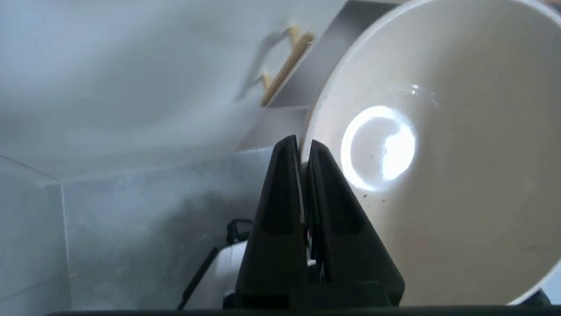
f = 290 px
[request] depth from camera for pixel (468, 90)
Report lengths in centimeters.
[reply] 15.3 centimeters
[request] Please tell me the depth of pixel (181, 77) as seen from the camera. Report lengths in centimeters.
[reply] 32.4 centimeters
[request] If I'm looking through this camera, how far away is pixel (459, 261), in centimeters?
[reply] 14.7 centimeters
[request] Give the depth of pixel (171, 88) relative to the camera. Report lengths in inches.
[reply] 13.5 inches
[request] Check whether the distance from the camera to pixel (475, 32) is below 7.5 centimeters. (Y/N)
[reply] N
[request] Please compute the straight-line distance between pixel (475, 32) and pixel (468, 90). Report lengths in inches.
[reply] 1.3 inches
